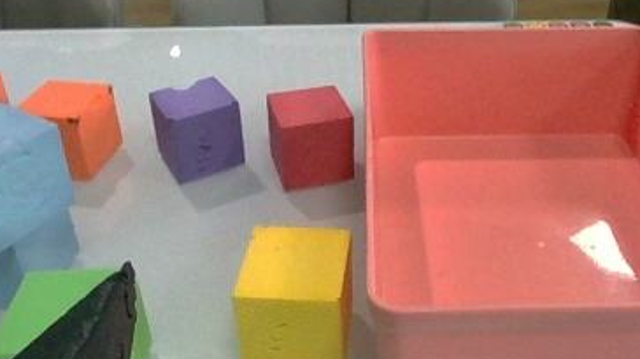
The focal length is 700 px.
Prompt: The green cube at (48, 295), left of the hand or right of it?
Response: left

Prompt: State whether the block at (293, 281) appears left or right of the gripper.
Response: left

Prompt: Am I supposed to move up or down in my camera frame to point at the block at (293, 281)?
Response: down

Prompt: what depth is the block at (293, 281) at
In centimetres, please. Just the number.
Response: 38.9

